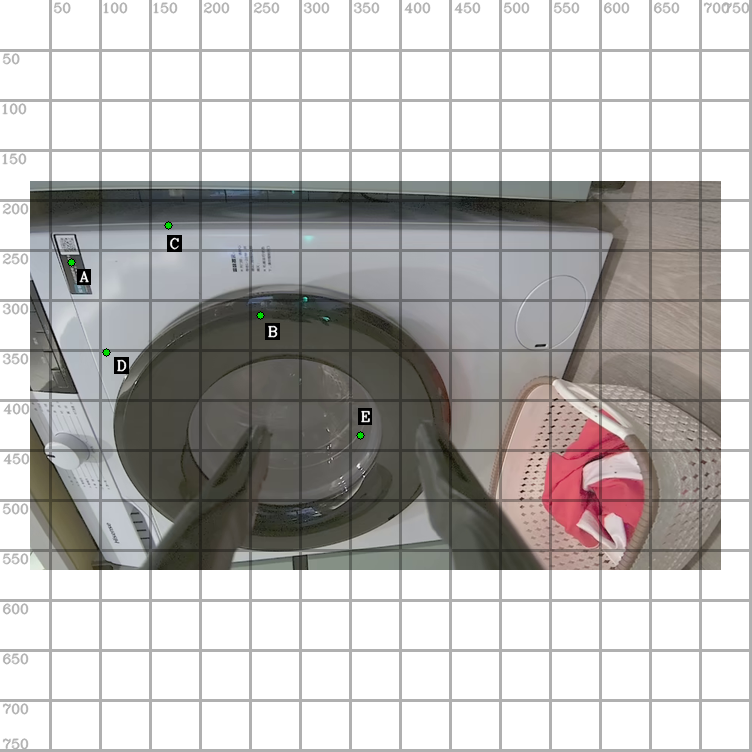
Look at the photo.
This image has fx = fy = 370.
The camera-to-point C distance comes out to 38.8 centimeters.
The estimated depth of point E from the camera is 61.8 centimeters.
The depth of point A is 38.1 centimeters.
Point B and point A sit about 23.2 centimeters from each other.
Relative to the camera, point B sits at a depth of 40.2 centimeters.
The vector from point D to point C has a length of 18.9 centimeters.
